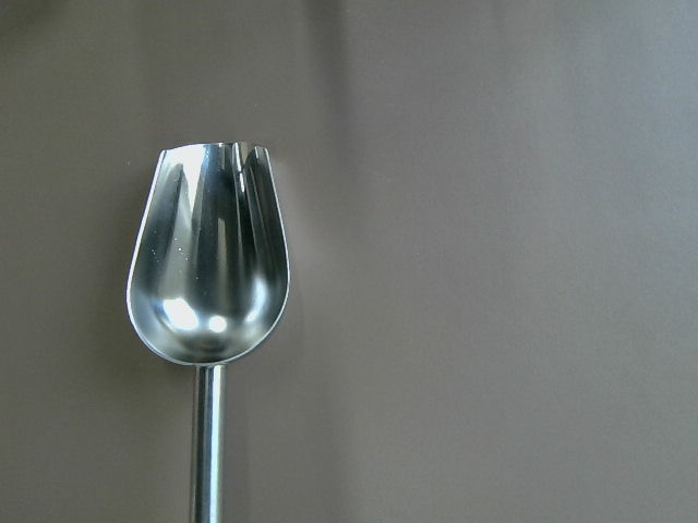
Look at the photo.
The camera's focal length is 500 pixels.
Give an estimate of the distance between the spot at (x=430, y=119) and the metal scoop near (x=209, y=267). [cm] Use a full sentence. distance from the spot at (x=430, y=119) to the metal scoop near (x=209, y=267) is roughly 17.2 cm
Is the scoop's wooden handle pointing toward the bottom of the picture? The handle does point toward the bottom, but it is shiny metal, not wood.
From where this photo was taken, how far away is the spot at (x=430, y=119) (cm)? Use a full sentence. From where the picture was taken, the spot at (x=430, y=119) is about 33.2 cm away.
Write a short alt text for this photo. A shiny utensil with a long handle lies on a plain grey-brown surface.
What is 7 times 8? 56
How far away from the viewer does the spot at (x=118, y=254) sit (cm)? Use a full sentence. In camera coordinates, the spot at (x=118, y=254) has a depth of 34.1 cm.
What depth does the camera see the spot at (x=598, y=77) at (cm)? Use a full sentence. The image puts the spot at (x=598, y=77) at a depth of 32.6 cm.
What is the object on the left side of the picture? A metal scoop
